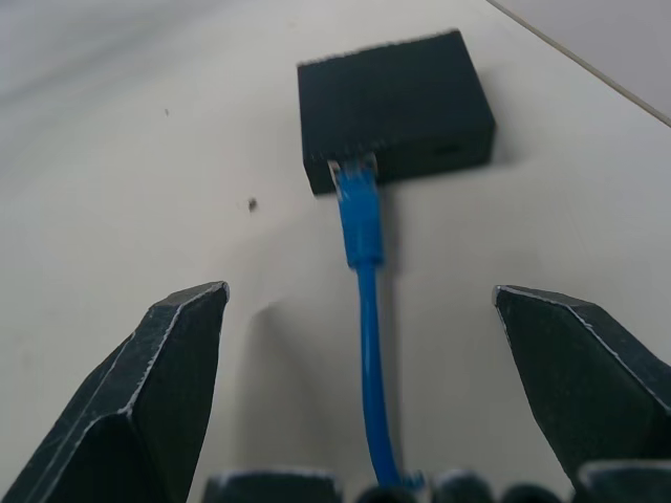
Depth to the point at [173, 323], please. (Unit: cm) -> The distance from the camera to the point at [173, 323] is 7.0 centimetres.
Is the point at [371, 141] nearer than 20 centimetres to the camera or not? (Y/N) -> Y
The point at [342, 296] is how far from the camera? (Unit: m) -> The camera sees the point at [342, 296] at a depth of 0.115 metres.
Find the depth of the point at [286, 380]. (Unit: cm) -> The point at [286, 380] appears at a camera distance of 10.4 centimetres.
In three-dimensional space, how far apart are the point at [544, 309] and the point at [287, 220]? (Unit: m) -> The distance of the point at [544, 309] from the point at [287, 220] is about 0.078 metres.
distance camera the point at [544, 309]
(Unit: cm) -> The depth of the point at [544, 309] is 7.9 centimetres.
